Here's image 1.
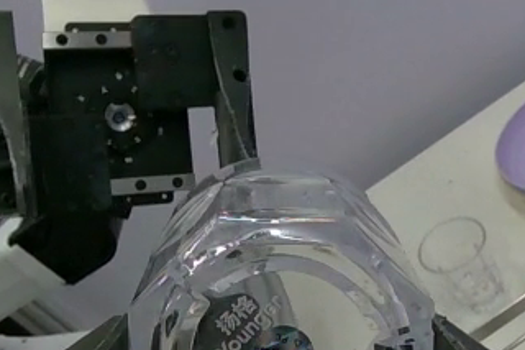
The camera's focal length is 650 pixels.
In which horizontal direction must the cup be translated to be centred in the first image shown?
Left
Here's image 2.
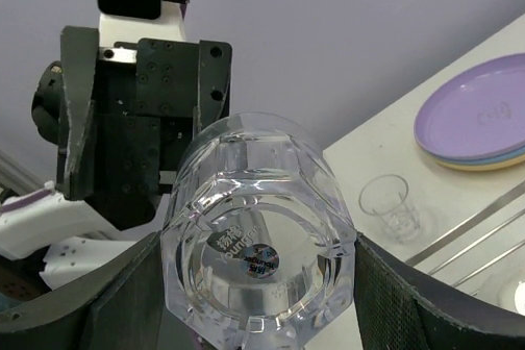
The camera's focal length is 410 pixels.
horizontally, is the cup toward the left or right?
Right
